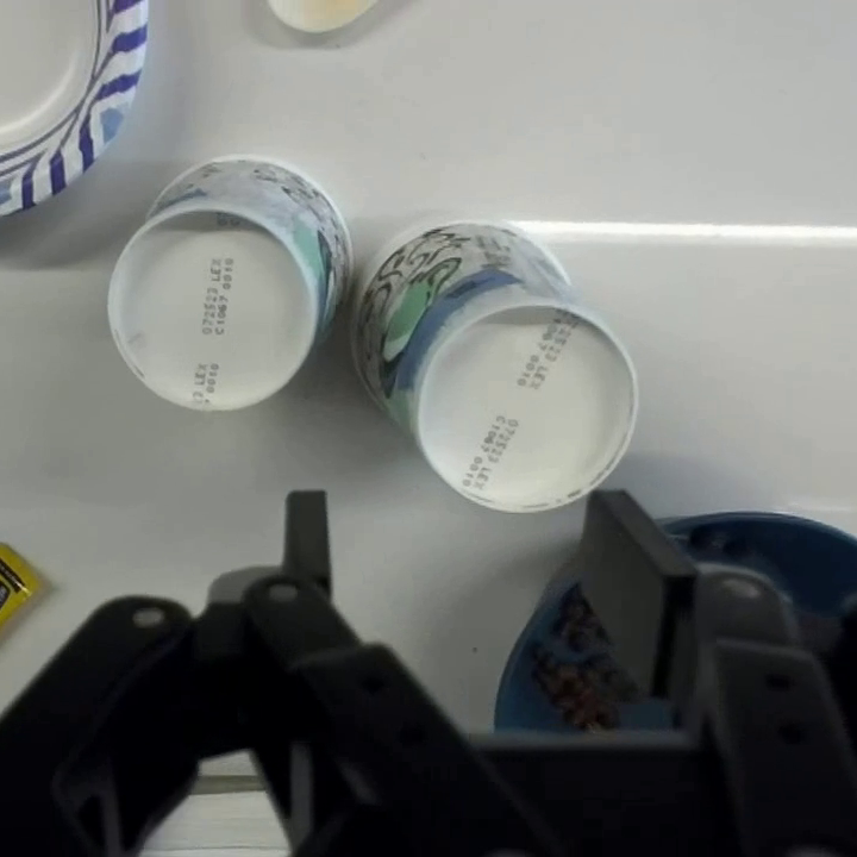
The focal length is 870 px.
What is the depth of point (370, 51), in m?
0.34
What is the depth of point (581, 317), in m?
0.24
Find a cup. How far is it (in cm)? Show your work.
Position in the image: (231, 275)
Opposite edges: (141, 227), (318, 341)
Size in the image = √((318 - 141)² + (341 - 227)²) = 211 px
Physical size ≈ 6.1 cm
Distance = focal length · physical size / size in the image = 870 · 6.1 / 211 = 25.2 cm
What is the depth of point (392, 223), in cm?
35.6
